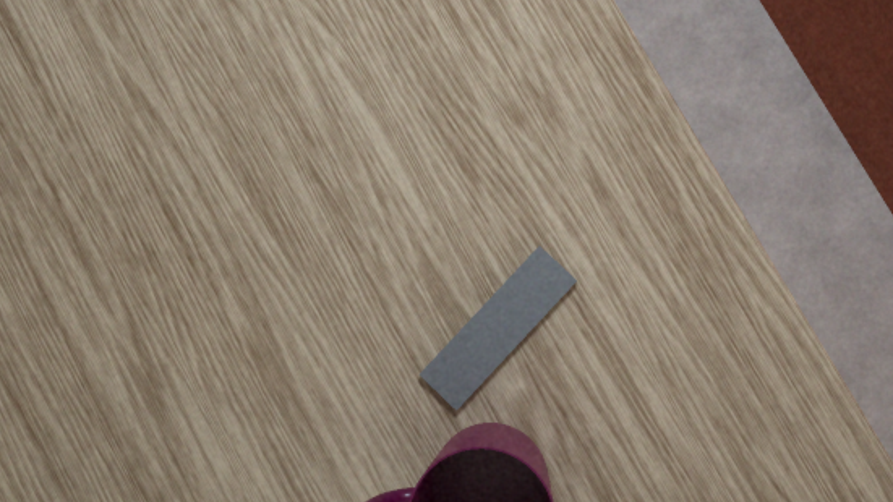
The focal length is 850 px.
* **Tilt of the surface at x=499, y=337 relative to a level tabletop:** 0 deg
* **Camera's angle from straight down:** 7 deg
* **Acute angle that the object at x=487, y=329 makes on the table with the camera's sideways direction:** 47 deg
